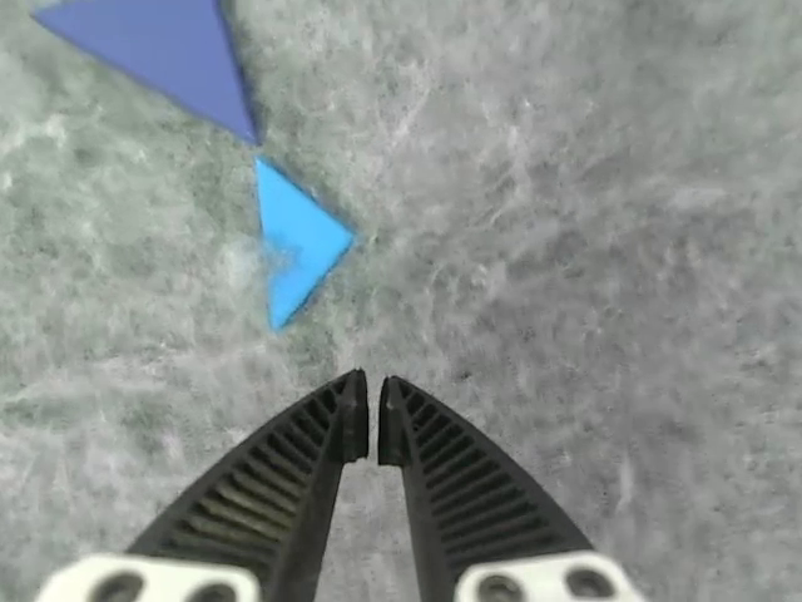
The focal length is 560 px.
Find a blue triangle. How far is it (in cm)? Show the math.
Pixel: (295, 250)
Opposite edges: (265, 244), (354, 235)
Size in pixels = sqrt((354 - 265)^2 + (244 - 235)^2) = 89 px
True size: about 2.4 cm
Distance from the camera = focal length * true size / size in pixels = 560 * 2.4 / 89 = 15.1 cm
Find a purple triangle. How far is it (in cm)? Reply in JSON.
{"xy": [163, 49], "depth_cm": 15.1}
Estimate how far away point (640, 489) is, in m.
0.165
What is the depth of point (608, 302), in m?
0.163
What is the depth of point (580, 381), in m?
0.164
